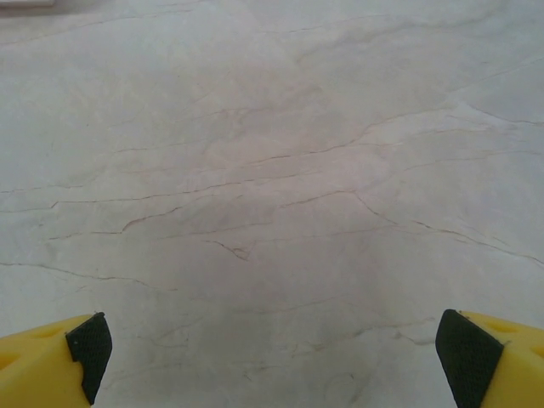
(1) how about the surface at (78, 171), is it farther than 300mm from the camera
Solution: nope
(2) Does the surface at (234, 320) lie farther from the camera than the surface at (222, 163)?
Solution: nope
(3) Give me the depth of the surface at (411, 196). Give it in millimetres.
Solution: about 172mm
(4) distance from camera to the surface at (146, 296), in millimetres?
Solution: about 143mm
(5) In this image, is the surface at (321, 211) over 380mm away from the camera?
Solution: nope
(6) i need the depth for the surface at (93, 155)
Give it in millimetres.
Solution: about 164mm
(7) What's the as-the-crow-flies distance from the surface at (234, 320) to the surface at (78, 171), in millimetres?
Solution: about 103mm
